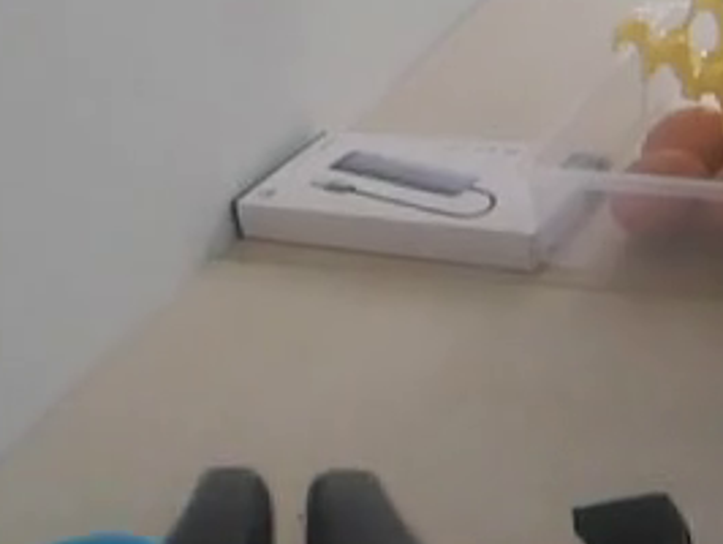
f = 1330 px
distance camera the white flat box at [417, 197]
Tell me briefly.

About 669 mm from the camera.

Please report the distance between the lens and the spot at [47, 55]. Tell me briefly.

The depth is 547 mm.

I need to know which of the spot at [308, 390] and the spot at [414, 50] is farther from the camera. Tell me briefly.

The farther one is the spot at [414, 50].

The white flat box at [417, 197] from the spot at [120, 23], distance? Tell me briefly.

roughly 173 mm

What is the distance between the camera and the spot at [120, 23]? Tell me briefly.

Close to 589 mm.

What depth would a depth sensor at the camera report for the spot at [180, 374]? Tell me briefly.

Around 609 mm.

